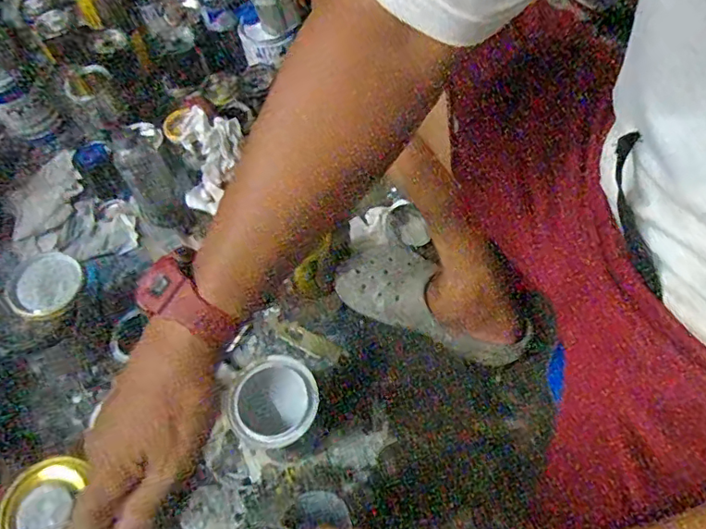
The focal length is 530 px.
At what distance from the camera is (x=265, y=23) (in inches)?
35.06

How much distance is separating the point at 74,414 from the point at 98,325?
164mm

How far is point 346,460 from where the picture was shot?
2.307 ft

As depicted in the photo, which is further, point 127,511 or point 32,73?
point 32,73

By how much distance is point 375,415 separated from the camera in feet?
2.39

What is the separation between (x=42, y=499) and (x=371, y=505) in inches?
14.43

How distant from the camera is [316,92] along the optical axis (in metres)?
0.35

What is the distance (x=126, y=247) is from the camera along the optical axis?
84.4cm

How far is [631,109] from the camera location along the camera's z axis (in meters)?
0.30

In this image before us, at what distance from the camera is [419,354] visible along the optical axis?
0.74 meters

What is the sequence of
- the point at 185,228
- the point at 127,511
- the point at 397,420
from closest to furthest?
1. the point at 127,511
2. the point at 397,420
3. the point at 185,228

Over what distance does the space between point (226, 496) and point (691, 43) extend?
67.0 cm

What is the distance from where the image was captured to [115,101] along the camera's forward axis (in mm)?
896

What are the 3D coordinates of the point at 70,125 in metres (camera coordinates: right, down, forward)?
(-0.513, -0.253, 0.959)

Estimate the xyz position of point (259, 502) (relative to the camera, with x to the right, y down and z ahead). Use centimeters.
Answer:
(-12.0, 30.5, 67.6)

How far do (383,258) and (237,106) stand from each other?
368 millimetres

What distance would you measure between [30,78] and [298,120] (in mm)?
768

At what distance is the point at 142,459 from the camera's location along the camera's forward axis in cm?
32.4

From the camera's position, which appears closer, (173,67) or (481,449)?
(481,449)

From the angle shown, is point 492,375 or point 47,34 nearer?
point 492,375

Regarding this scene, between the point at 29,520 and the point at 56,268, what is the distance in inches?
11.92

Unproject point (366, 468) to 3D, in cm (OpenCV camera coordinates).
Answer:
(1.8, 26.7, 69.3)

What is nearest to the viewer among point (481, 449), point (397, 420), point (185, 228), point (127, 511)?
point (127, 511)
